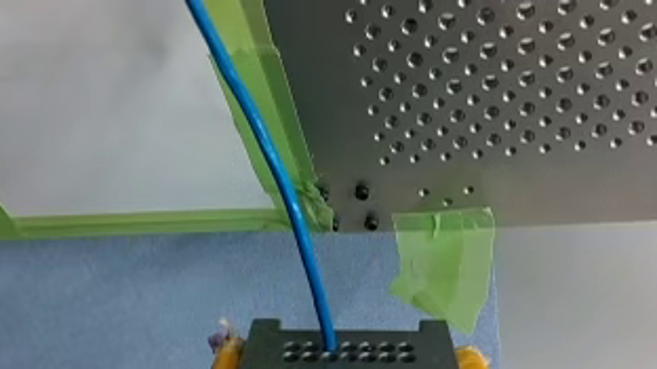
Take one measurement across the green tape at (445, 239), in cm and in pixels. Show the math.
True size ≈ 6.7 cm
Edges: (401, 268), (490, 271)
Apparent size = √((490 - 401)² + (271 - 268)²) = 89 px
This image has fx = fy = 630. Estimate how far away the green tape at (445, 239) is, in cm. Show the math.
Distance from the camera = focal length × true size / apparent size = 630 × 6.7 / 89 = 47.4 cm
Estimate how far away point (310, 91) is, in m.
0.39
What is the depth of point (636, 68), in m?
0.34
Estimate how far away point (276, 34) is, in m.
0.36
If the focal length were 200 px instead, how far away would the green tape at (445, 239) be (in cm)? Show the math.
Distance from the camera = focal length × true size / apparent size = 200 × 6.7 / 89 = 15.1 cm
